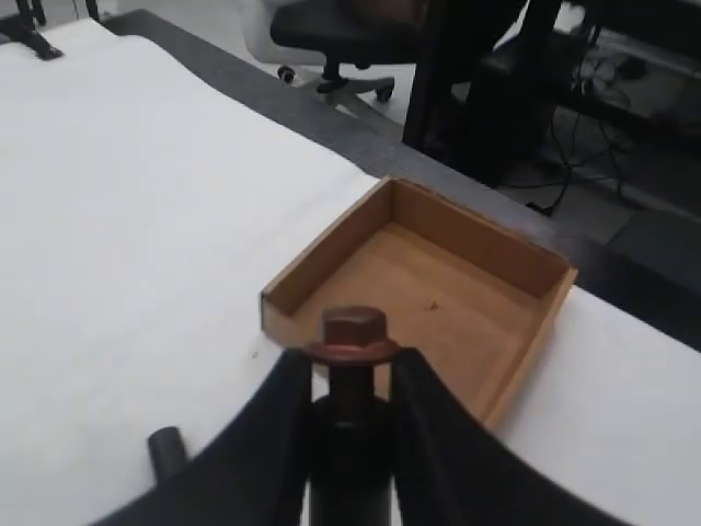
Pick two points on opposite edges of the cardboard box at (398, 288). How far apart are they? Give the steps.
Real size ≈ 15.6 cm
Endpoints: (310, 245), (535, 356)
Size in pixels = √((535 - 310)² + (356 - 245)²) = 251 px
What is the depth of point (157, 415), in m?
0.31
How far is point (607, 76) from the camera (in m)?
2.30
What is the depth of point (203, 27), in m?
2.33
